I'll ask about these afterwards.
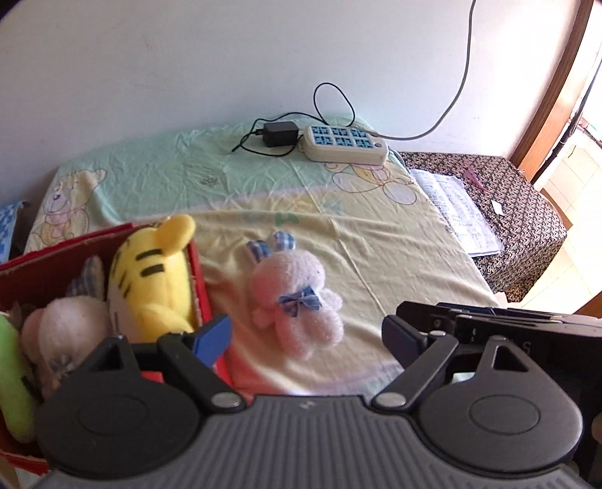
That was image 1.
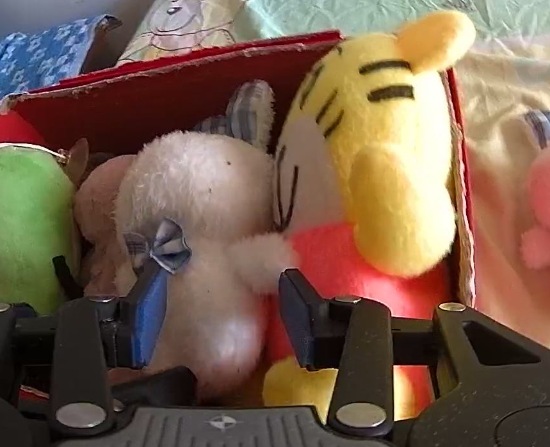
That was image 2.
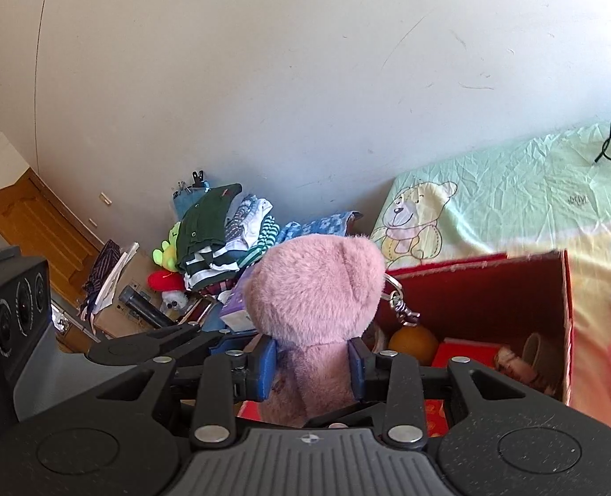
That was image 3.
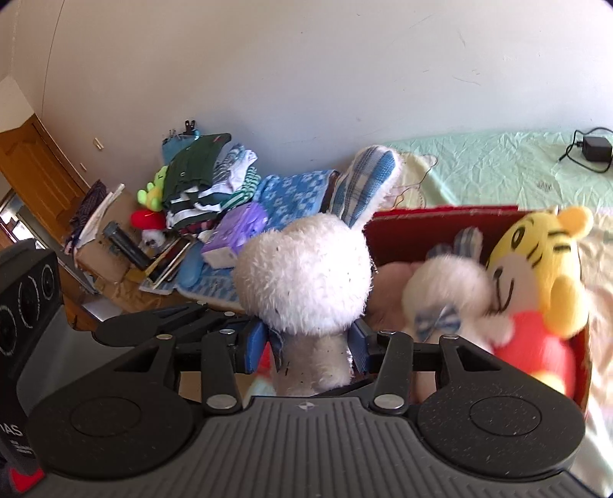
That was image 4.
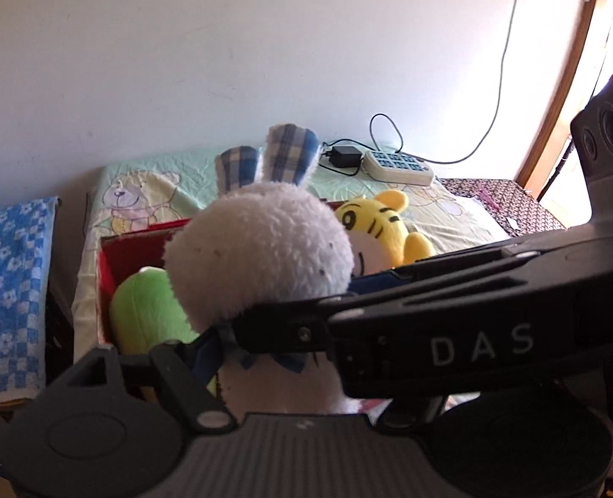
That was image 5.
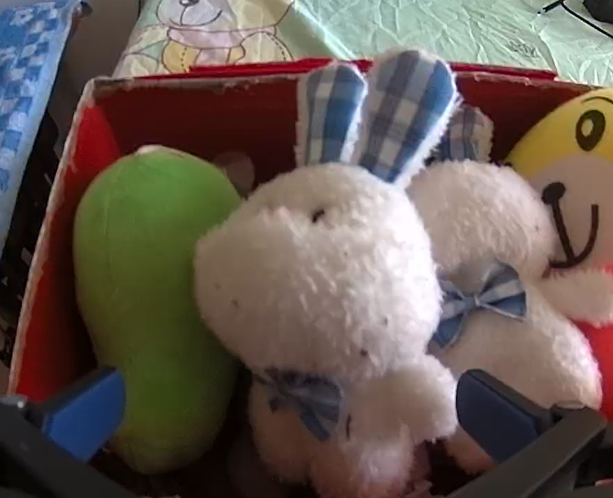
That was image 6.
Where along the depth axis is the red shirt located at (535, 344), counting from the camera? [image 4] about 142 mm
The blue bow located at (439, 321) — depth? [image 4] about 199 mm
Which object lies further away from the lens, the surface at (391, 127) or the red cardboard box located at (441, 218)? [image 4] the surface at (391, 127)
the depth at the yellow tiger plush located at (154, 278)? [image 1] about 163 mm
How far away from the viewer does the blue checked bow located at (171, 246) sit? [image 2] about 196 mm
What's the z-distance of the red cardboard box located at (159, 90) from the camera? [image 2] about 275 mm
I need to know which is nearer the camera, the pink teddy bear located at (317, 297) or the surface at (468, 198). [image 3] the pink teddy bear located at (317, 297)
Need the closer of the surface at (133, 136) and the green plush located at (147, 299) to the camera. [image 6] the green plush located at (147, 299)
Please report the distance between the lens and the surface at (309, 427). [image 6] about 169 mm
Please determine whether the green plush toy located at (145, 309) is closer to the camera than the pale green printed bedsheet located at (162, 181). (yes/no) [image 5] yes
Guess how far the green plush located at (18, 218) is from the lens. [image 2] about 239 mm
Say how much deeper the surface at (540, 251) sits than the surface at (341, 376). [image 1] about 468 mm
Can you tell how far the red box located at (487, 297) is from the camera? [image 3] about 273 mm
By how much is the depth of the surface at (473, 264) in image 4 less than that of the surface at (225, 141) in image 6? 64 mm
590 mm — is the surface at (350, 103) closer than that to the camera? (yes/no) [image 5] no
